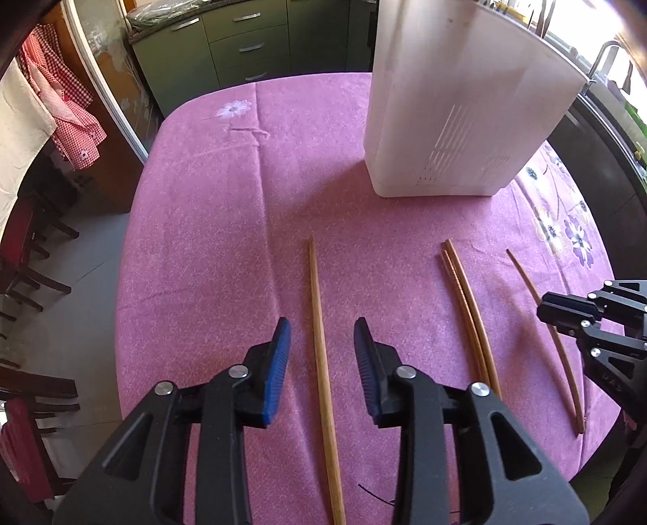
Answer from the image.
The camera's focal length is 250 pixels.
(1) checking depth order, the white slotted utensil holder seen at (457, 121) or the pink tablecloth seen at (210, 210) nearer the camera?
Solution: The closer one is the white slotted utensil holder.
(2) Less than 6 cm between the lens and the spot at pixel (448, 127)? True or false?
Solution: False
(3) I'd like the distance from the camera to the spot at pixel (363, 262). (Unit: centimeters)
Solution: Maybe 16.8 cm.
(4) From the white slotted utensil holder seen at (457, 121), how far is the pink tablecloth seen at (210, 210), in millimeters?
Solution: It's about 188 mm.
